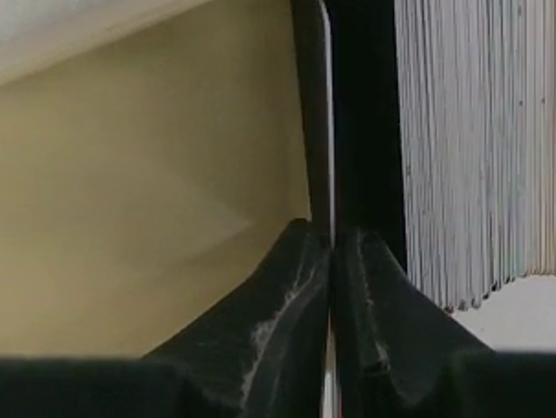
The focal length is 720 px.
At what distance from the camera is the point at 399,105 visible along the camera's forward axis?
0.142 meters

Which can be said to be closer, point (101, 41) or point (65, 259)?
point (101, 41)

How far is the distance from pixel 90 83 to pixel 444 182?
0.286 ft

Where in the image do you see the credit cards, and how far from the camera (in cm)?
(468, 118), 15.2 cm

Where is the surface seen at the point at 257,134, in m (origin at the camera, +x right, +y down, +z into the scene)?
(-0.005, -0.020, 0.194)

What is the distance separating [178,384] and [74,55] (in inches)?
5.75

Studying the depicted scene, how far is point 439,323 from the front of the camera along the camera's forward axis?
0.087 metres

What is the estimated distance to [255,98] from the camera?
19.0cm

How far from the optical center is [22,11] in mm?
173

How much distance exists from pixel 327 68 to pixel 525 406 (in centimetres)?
12.5

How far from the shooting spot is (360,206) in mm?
155

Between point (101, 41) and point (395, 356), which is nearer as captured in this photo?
point (395, 356)

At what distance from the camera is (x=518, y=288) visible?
270 millimetres

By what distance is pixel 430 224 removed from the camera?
0.506 feet

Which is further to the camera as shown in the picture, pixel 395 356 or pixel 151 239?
pixel 151 239

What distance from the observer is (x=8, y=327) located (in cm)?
19.2

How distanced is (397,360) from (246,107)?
0.124 metres

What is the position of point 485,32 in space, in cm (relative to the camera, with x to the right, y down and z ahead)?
(4.4, -3.7, 14.7)

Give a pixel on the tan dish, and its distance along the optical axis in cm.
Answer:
[37,200], 18.2 cm
